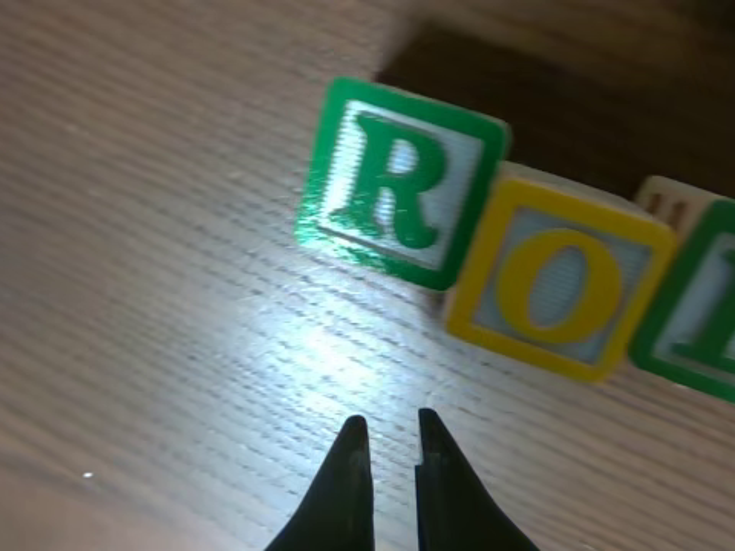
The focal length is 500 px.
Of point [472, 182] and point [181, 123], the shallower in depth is point [472, 182].
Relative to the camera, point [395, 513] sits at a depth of 0.140 meters.
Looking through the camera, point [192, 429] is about 0.146 meters away.
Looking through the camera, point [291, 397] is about 0.135 meters away.
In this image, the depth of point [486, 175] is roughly 0.078 meters.
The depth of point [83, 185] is 0.129 meters.
